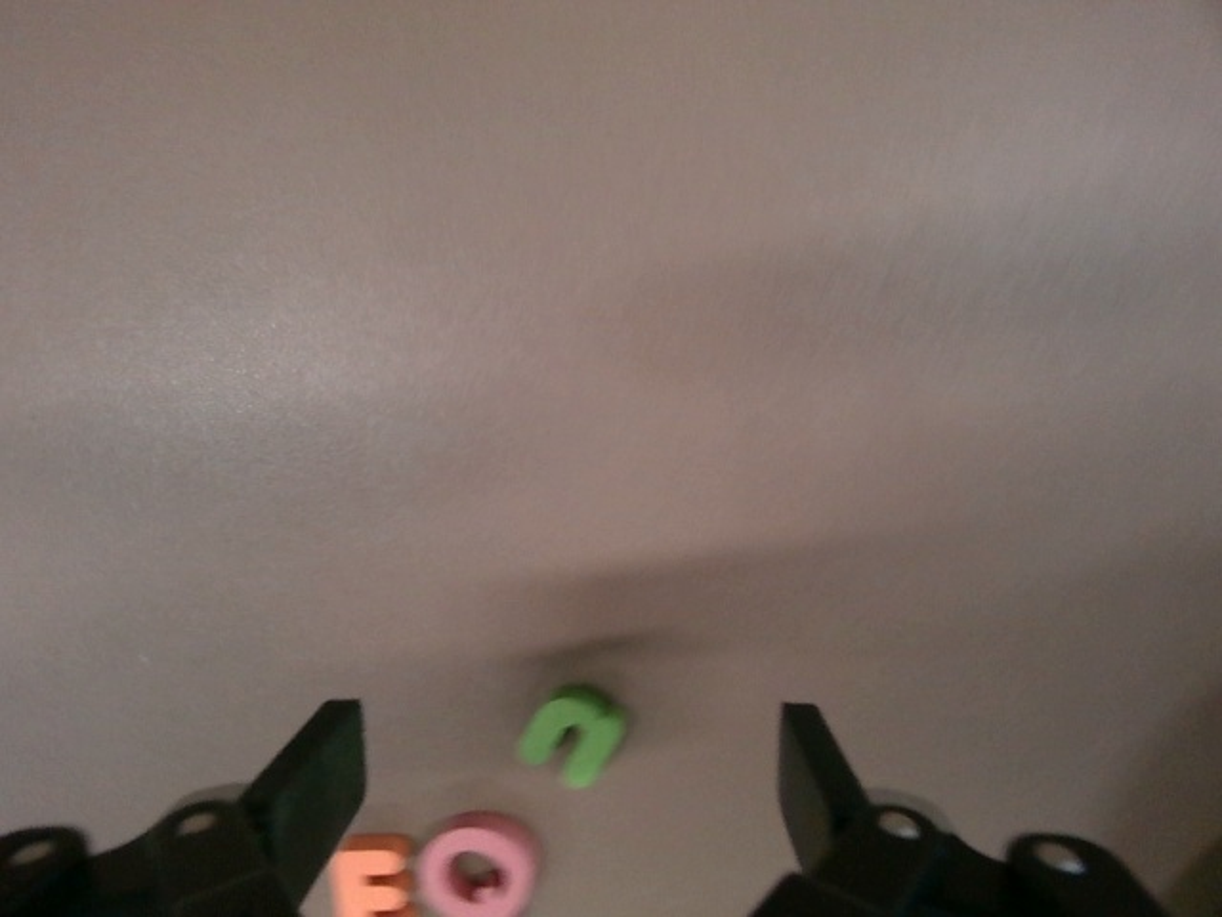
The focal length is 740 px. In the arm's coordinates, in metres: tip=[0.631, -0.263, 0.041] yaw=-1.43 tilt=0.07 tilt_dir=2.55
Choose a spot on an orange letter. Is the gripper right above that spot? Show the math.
Orange letter: at (373, 881)
Where the gripper would land: (588, 661)
Gap right in the picture ≈ -0.066 m
Gap up in the picture ≈ -0.068 m
Picture right, in the arm's axes = (cos(yaw), sin(yaw)) = (cos(-1.43), sin(-1.43)) = (0.140, -0.990)
Picture up, in the arm's axes = (-sin(yaw), cos(yaw)) = (0.990, 0.140)
Move = gap right × picture right + gap up × picture up = -0.066 × (0.140, -0.990) + (-0.068) × (0.990, 0.140) = (-0.077, 0.056) m
New position = tip + move = (0.631, -0.263) + (-0.077, 0.056) = (0.554, -0.207) m
Length of the move = √((-0.077)² + 0.056²) = 0.095 m
Lined up (within 0.02 m)? 0.095 ≥ 0.02, so no
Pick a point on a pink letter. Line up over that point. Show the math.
Pink letter: at (482, 864)
Where the gripper would land: (588, 661)
Gap right in the picture ≈ -0.034 m
Gap up in the picture ≈ -0.066 m
Picture right, in the arm's axes = (cos(yaw), sin(yaw)) = (cos(-1.43), sin(-1.43)) = (0.140, -0.990)
Picture up, in the arm's axes = (-sin(yaw), cos(yaw)) = (0.990, 0.140)
Move = gap right × picture right + gap up × picture up = -0.034 × (0.140, -0.990) + (-0.066) × (0.990, 0.140) = (-0.070, 0.024) m
New position = tip + move = (0.631, -0.263) + (-0.070, 0.024) = (0.561, -0.239) m
Length of the move = √((-0.070)² + 0.024²) = 0.074 m
Lined up to begin with (within 0.02 m)? 0.074 ≥ 0.02, so no
